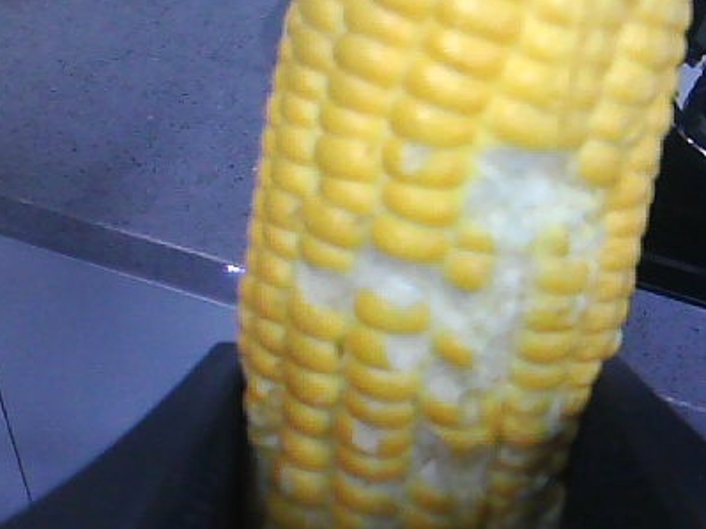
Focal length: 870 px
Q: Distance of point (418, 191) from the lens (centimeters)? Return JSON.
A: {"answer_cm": 8.7}
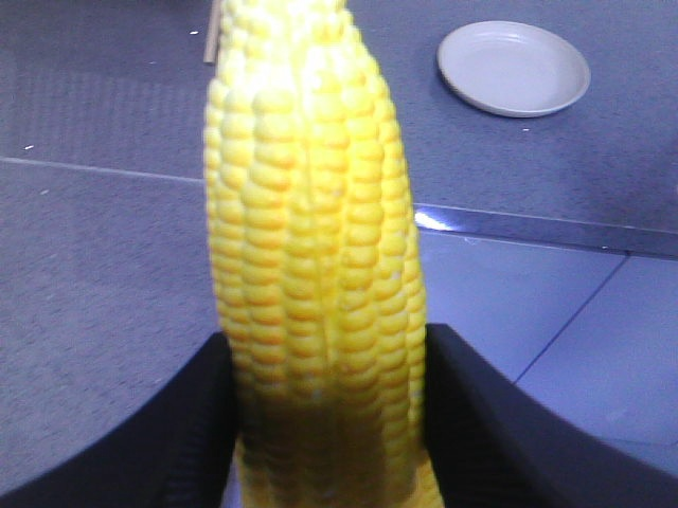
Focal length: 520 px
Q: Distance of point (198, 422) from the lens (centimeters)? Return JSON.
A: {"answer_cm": 8.2}
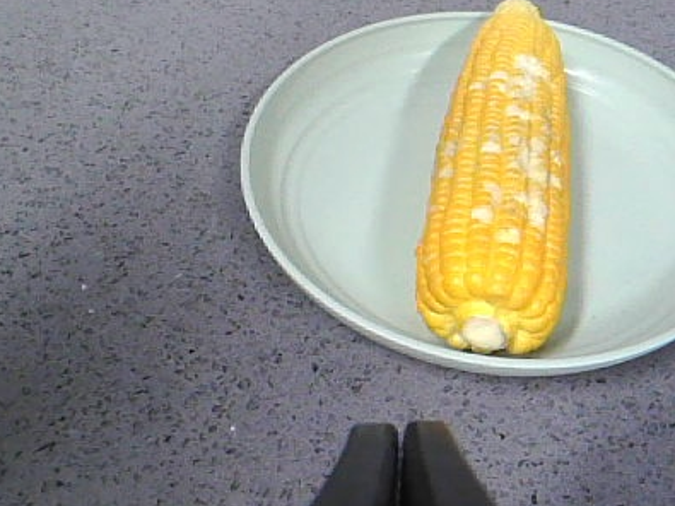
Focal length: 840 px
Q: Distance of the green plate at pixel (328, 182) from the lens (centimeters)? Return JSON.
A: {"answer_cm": 34.9}
